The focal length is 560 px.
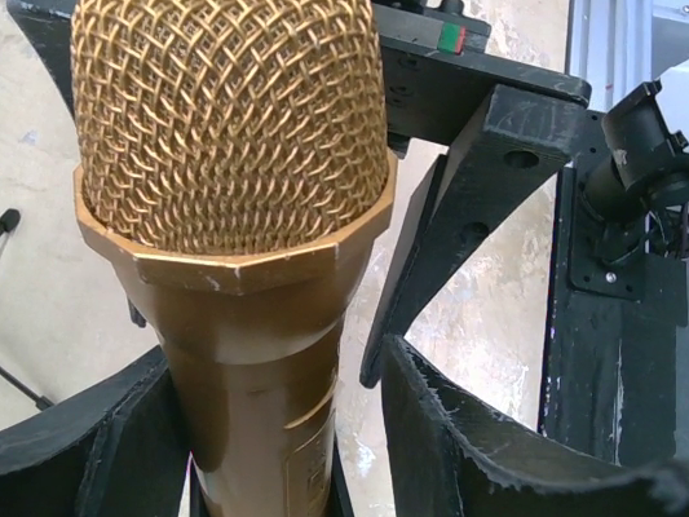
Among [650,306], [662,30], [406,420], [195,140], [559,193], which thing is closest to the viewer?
[195,140]

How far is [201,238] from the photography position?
70 mm

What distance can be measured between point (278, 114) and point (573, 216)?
0.529 m

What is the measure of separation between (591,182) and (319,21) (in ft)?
1.693

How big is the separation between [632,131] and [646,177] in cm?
3.8

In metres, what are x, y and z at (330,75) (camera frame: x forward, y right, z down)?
(0.070, -0.002, -0.023)

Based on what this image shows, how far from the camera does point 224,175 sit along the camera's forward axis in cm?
6.8

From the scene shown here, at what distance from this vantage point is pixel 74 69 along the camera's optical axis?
0.230 feet

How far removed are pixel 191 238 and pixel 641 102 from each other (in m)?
0.459

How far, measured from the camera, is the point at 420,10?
12.6 centimetres

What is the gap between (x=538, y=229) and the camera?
54.7 cm

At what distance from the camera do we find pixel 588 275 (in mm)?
523

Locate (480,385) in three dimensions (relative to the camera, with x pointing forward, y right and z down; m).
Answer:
(0.489, 0.118, 0.110)

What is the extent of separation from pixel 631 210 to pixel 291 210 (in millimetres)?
506

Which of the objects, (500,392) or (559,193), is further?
(559,193)

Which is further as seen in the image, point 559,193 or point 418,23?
point 559,193

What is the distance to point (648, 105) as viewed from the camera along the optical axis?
0.432 meters

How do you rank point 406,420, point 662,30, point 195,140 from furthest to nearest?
1. point 662,30
2. point 406,420
3. point 195,140

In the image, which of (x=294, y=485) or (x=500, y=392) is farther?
(x=500, y=392)

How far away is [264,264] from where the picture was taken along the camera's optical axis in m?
0.070

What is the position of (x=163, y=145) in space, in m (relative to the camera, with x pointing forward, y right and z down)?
(0.068, -0.022, -0.014)

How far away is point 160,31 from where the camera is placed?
65 mm
